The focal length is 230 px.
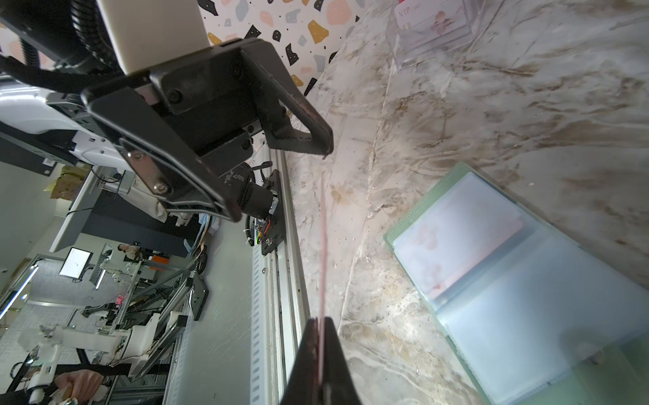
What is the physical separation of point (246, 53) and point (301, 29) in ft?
1.76

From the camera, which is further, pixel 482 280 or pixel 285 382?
pixel 285 382

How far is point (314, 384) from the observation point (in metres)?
0.06

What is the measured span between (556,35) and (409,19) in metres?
0.17

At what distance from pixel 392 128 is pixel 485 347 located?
0.24m

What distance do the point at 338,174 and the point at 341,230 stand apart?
0.09 meters

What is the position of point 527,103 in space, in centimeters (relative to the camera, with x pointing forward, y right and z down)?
(19.5, 17.8, -7.8)

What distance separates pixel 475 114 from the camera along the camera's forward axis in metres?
0.23

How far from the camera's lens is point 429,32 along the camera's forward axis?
29.9cm

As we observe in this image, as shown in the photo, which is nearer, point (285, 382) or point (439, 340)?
point (439, 340)

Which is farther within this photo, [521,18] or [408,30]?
[408,30]

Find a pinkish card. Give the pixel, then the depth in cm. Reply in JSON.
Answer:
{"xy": [463, 238], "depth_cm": 18.5}

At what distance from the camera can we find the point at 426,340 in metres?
0.19

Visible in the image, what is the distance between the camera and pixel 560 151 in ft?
0.55

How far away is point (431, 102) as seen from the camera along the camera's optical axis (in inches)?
10.81

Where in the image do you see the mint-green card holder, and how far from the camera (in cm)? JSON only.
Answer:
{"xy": [509, 280], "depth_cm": 15.4}

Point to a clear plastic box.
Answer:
(432,31)

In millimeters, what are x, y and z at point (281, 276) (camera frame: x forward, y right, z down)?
(380, -65, 120)

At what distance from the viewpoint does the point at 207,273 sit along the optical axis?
67.3 centimetres

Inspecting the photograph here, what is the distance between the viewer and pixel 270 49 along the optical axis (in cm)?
14.1
